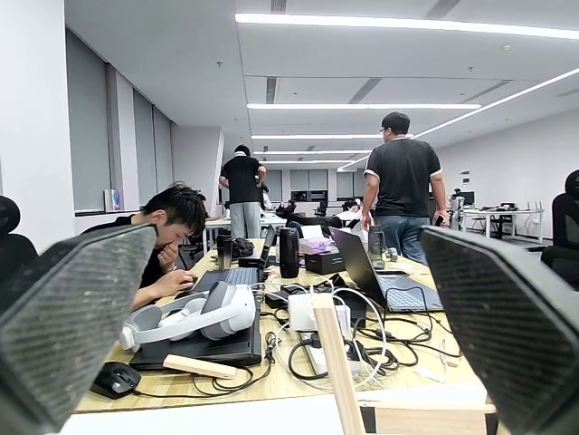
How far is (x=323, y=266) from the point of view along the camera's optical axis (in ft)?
3.979

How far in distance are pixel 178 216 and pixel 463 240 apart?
3.217 ft

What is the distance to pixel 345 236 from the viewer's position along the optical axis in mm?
939

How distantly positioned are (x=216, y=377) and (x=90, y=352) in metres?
0.526

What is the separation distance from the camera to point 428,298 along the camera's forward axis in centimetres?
86.4

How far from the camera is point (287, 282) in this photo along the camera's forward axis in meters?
1.120

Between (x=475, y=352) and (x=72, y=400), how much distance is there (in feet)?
0.289

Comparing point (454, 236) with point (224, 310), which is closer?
point (454, 236)

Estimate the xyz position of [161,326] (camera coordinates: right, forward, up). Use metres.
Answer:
(-0.285, 0.621, -0.232)

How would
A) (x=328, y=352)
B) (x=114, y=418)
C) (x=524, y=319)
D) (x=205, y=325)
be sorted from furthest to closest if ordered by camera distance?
(x=205, y=325)
(x=114, y=418)
(x=328, y=352)
(x=524, y=319)

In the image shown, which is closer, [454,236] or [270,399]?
[454,236]

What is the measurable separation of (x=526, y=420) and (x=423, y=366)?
22.95 inches

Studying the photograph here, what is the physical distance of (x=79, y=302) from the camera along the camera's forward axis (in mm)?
58

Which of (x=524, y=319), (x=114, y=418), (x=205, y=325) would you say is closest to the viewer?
(x=524, y=319)

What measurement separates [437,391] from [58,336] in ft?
1.811

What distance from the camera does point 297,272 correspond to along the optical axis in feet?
3.891

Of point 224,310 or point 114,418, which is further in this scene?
point 224,310

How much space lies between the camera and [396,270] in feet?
4.116

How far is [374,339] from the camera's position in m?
0.637

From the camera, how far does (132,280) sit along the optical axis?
75 millimetres

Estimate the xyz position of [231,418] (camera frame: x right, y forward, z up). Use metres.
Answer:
(-0.084, 0.408, -0.288)

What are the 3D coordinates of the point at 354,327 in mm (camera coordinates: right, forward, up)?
(162, 666, -252)

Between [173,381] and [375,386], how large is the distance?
36.4 centimetres
